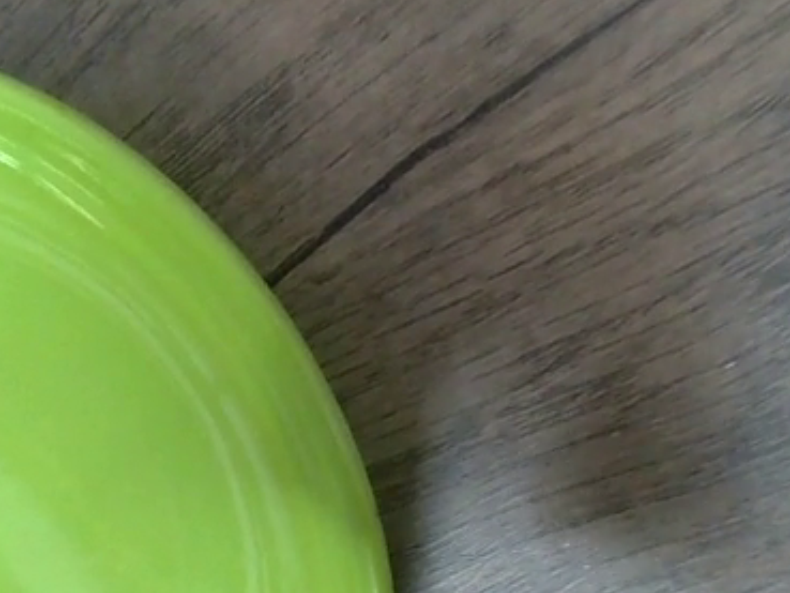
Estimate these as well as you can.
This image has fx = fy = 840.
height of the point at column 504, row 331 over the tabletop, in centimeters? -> 0
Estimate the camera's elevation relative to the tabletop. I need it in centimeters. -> 11
